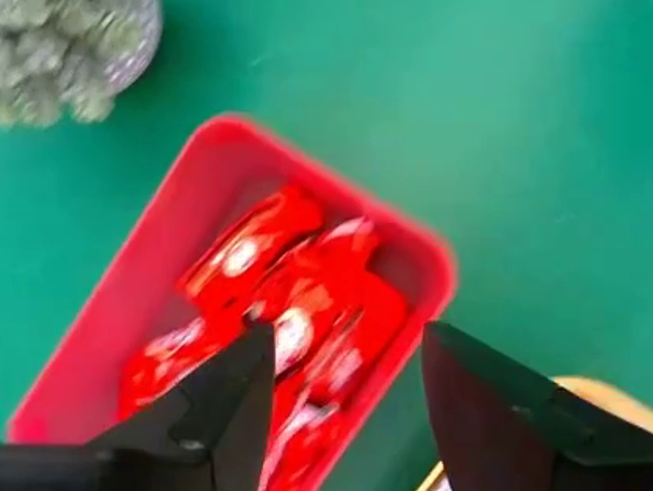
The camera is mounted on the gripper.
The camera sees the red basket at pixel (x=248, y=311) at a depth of 0.25 meters.
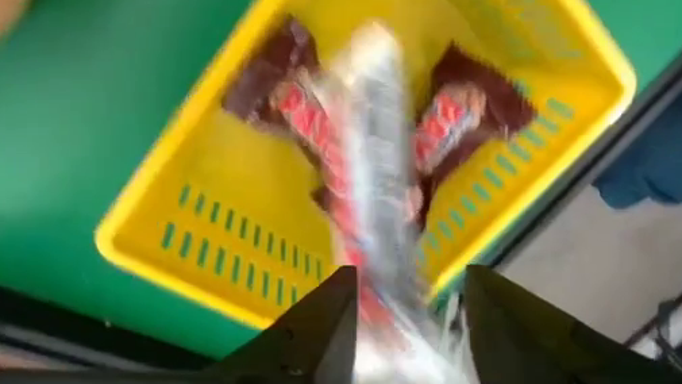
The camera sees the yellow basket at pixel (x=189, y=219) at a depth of 0.17 meters.
